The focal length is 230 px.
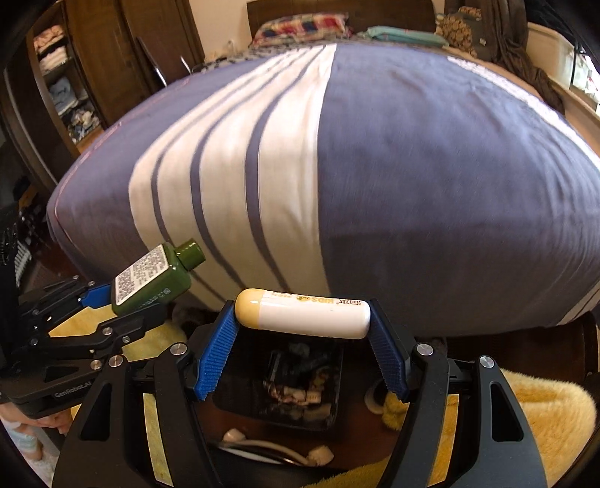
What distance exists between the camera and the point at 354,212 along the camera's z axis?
14.5 centimetres

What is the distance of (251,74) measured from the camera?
40.6 cm

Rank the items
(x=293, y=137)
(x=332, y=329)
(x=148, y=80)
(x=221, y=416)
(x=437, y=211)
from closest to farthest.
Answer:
(x=332, y=329) < (x=437, y=211) < (x=293, y=137) < (x=221, y=416) < (x=148, y=80)

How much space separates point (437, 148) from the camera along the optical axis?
0.13 m

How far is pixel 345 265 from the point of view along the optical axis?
0.17 meters

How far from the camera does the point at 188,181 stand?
0.17m

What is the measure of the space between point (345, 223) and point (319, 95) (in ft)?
0.46

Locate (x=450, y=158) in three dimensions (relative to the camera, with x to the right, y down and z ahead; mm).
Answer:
(104, -61, 126)

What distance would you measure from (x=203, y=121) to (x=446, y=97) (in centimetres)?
26.7

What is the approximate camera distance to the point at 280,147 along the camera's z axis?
0.15 metres

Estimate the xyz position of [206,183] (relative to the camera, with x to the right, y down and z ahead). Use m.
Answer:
(-0.075, -0.051, 0.170)

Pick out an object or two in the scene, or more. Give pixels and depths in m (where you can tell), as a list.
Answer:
- dark bin (281, 386): 0.471 m
- white tube (303, 313): 0.104 m
- bed (412, 169): 0.132 m
- yellow rug (543, 409)

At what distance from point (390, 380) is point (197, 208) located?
17.9 centimetres

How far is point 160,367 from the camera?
61 mm

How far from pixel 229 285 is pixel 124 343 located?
0.15 meters

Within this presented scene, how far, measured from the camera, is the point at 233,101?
254 millimetres

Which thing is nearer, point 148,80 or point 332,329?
point 332,329

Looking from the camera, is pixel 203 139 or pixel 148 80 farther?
pixel 148 80
